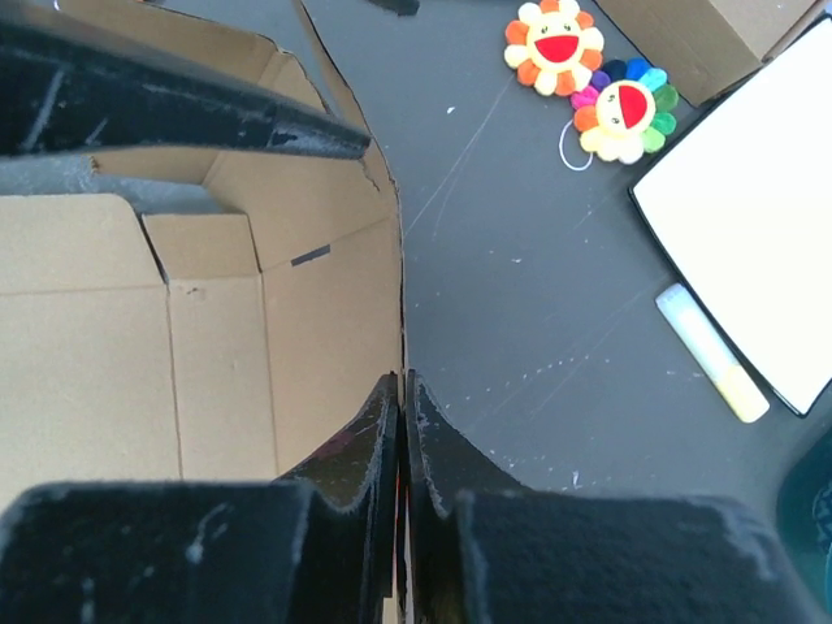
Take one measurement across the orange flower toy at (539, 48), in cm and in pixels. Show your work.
Physical size: about 6.7 cm
Opposite edges: (506, 48), (602, 48)
Size in pixels = 602 - 506 = 96 px
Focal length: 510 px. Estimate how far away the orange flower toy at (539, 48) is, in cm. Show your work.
Depth = focal length * physical size / size in pixels = 510 * 6.7 / 96 = 35.6 cm
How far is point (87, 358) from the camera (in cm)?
30.0
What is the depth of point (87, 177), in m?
0.302
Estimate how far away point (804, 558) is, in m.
0.377
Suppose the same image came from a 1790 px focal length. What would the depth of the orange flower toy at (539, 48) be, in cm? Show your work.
Depth = focal length * physical size / size in pixels = 1790 * 6.7 / 96 = 124.9 cm
